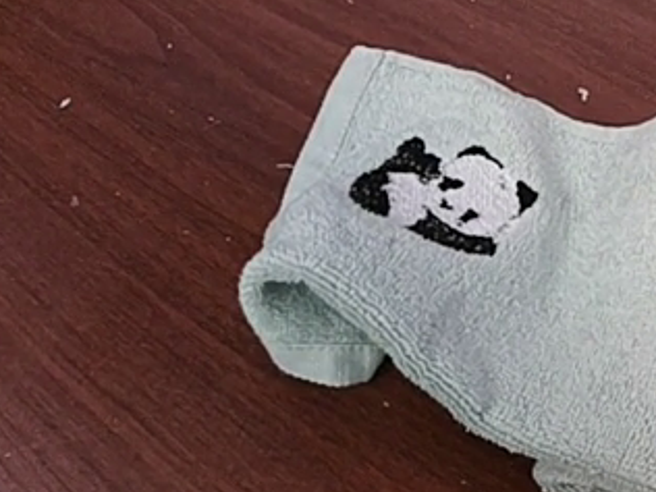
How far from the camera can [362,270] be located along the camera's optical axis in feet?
0.662

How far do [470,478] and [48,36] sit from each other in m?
0.277

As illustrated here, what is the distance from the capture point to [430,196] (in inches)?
9.39

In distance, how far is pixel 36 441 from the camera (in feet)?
0.771

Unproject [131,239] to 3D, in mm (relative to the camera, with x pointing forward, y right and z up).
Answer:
(266, -76, 3)

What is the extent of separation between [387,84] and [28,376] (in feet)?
0.592

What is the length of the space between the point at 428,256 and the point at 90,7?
224 mm

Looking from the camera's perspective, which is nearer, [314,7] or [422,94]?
[422,94]

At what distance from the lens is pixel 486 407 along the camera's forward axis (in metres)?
0.200

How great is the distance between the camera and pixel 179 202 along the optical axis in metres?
0.270

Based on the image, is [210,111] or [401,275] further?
[210,111]

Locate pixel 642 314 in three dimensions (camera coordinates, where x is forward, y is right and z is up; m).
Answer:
(0.201, 0.096, -0.020)

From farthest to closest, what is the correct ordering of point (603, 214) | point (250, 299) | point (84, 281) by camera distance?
1. point (84, 281)
2. point (603, 214)
3. point (250, 299)

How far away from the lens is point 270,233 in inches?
8.56

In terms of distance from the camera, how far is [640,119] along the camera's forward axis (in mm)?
268

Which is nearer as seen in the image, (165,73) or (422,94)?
(422,94)

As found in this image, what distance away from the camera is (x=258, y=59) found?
29.8cm

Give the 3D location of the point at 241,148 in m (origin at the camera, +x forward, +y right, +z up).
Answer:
(0.278, -0.034, 0.039)

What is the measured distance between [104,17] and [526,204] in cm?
21.9

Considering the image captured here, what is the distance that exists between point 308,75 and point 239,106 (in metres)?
0.031

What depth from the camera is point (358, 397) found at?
0.231 meters

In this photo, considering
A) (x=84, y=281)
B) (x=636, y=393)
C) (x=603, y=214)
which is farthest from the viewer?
(x=84, y=281)
